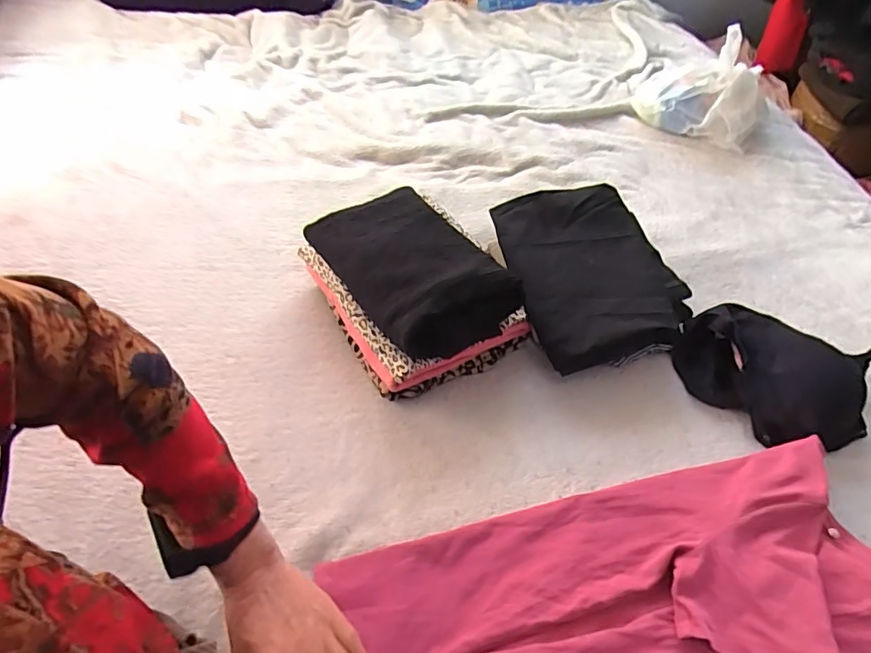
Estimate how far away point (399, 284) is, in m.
0.603
